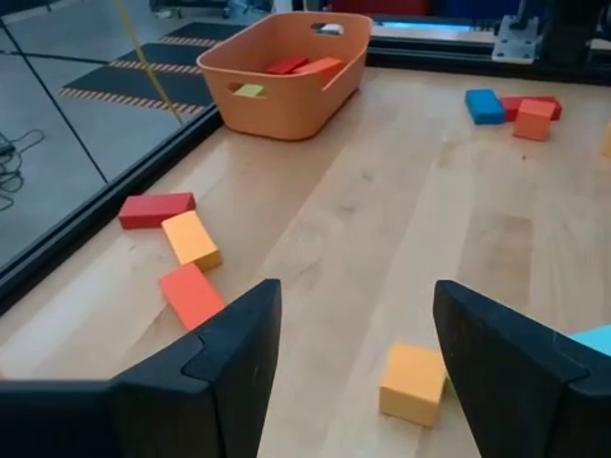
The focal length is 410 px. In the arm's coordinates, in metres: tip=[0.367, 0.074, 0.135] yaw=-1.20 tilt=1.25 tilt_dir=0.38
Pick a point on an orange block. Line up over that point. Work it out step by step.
Orange block: pixel (413, 382)
Spot straight below the gripper: below the image
Error right in the image: about 0.031 m
Error up in the image: about 0.042 m
Image right, in the arm's axes = (cos(yaw), sin(yaw)) = (cos(-1.20), sin(-1.20)) = (0.362, -0.932)
Image up, in the arm's axes = (-sin(yaw), cos(yaw)) = (0.932, 0.362)
Move = error right * image right + error up * image up = 0.031 * (0.362, -0.932) + 0.042 * (0.932, 0.362) = (0.050, -0.014) m
New position = tip + move = (0.367, 0.074) + (0.050, -0.014) = (0.417, 0.060) m
Length of the move = sqrt(0.050^2 + (-0.014)^2) = 0.052 m
Lined up before the move (within 0.02 m)? 0.052 >= 0.02, so no
